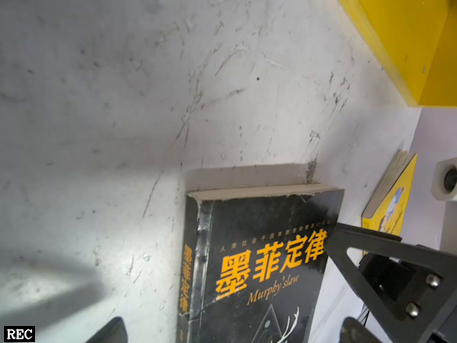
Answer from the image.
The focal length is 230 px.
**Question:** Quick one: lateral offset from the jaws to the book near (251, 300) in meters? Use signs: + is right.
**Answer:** +0.012

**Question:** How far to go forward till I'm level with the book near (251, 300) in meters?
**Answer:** 0.048

